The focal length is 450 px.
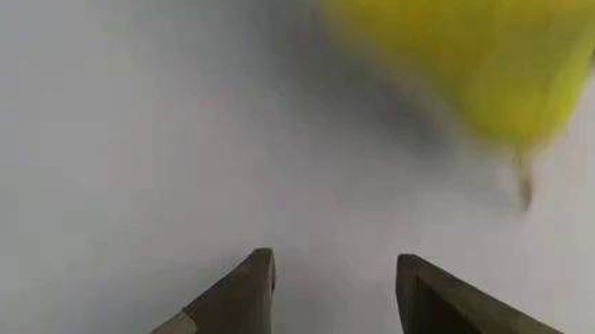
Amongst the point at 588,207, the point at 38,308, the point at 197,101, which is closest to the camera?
the point at 38,308

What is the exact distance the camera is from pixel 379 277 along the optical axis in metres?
0.122

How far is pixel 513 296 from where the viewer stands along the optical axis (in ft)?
0.448

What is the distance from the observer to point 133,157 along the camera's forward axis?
109mm

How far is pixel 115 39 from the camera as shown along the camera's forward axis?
0.381 ft

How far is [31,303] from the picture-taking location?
91mm

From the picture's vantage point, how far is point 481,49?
104mm

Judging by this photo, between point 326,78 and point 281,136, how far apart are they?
25mm

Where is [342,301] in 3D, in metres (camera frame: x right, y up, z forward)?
(0.012, -0.035, 0.116)

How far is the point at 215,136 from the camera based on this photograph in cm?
11.8

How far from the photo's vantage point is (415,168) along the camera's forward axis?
0.453 feet

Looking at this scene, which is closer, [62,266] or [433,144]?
[62,266]

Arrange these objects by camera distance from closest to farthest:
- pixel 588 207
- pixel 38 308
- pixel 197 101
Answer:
1. pixel 38 308
2. pixel 197 101
3. pixel 588 207

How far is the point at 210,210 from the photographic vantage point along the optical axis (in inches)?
4.38

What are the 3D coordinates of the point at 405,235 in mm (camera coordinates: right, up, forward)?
(31, -20, 129)

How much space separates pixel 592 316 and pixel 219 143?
133 mm

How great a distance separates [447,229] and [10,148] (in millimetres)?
117

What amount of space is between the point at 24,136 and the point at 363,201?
0.283 ft

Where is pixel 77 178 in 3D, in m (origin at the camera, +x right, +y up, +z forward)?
(-0.050, -0.003, 0.102)

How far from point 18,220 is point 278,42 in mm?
82

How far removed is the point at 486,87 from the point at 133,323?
98mm

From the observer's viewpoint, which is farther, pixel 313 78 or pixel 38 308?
pixel 313 78

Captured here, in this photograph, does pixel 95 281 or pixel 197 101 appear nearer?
pixel 95 281
